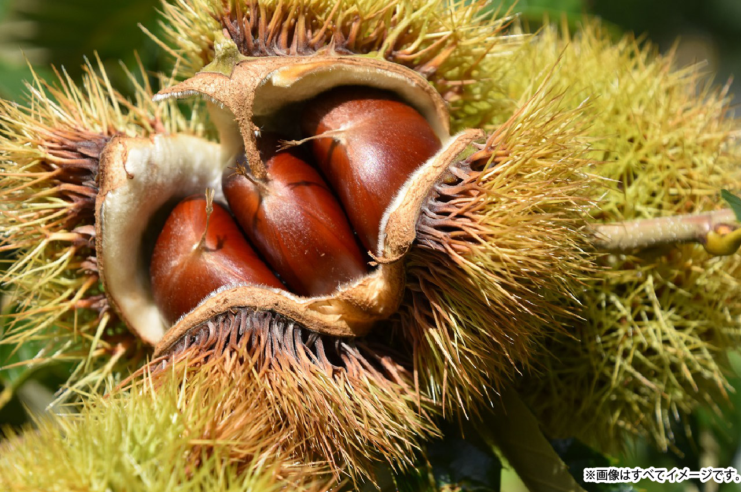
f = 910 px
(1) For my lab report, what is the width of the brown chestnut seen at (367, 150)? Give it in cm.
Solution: approx. 2.9 cm
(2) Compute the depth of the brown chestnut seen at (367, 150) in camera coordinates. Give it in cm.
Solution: approx. 15.7 cm
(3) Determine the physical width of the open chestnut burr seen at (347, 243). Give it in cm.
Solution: approx. 8.4 cm
